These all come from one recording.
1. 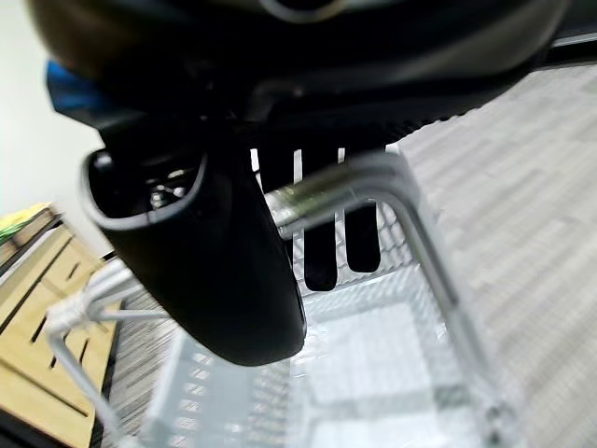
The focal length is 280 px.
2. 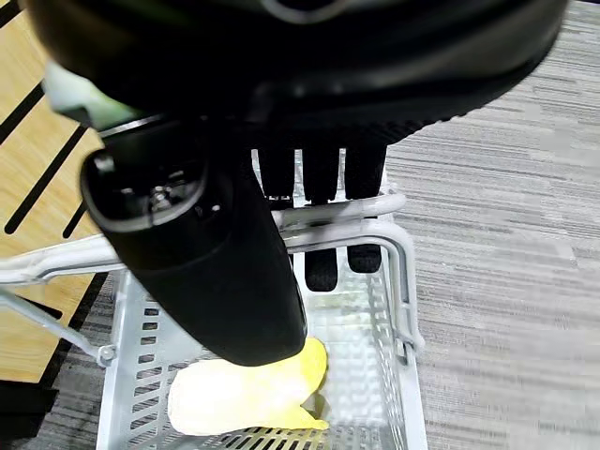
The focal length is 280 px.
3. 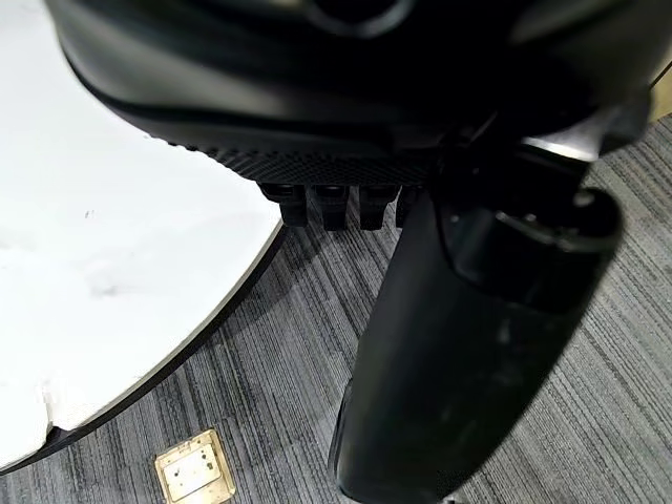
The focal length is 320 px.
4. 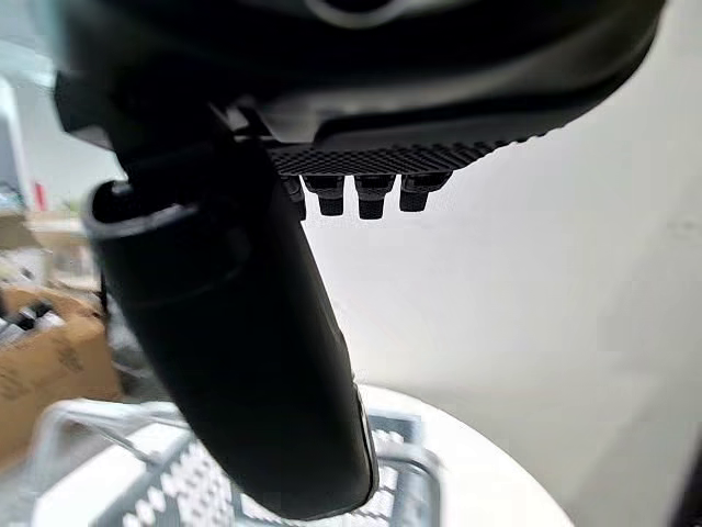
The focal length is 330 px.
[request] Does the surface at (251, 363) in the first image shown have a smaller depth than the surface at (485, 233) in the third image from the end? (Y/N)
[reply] Y.
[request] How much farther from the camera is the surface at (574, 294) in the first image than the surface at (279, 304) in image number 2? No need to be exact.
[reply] 60 cm.
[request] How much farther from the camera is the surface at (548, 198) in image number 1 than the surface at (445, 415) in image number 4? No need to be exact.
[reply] 29 cm.
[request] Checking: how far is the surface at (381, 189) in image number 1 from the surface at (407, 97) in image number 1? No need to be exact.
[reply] 4 cm.
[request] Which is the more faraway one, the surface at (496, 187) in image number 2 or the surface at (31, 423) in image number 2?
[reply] The surface at (496, 187) in image number 2.
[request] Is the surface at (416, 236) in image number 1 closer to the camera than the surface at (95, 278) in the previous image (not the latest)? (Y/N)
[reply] Y.
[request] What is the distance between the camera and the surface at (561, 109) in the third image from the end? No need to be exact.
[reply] 96 cm.
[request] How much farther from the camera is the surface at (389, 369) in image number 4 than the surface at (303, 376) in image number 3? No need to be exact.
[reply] 10 cm.
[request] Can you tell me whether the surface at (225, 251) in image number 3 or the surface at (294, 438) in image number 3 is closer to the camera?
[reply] The surface at (225, 251) in image number 3.
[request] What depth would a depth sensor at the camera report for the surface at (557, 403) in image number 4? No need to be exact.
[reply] 64 cm.
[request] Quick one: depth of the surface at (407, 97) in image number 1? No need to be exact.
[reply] 5 cm.
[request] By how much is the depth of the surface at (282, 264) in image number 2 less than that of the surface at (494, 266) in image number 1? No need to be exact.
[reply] 78 cm.
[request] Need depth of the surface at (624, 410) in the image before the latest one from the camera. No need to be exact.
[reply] 54 cm.
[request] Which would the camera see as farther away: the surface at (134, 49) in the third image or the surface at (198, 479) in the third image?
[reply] The surface at (198, 479) in the third image.
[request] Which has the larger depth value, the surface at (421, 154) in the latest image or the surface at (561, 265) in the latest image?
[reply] The surface at (561, 265) in the latest image.
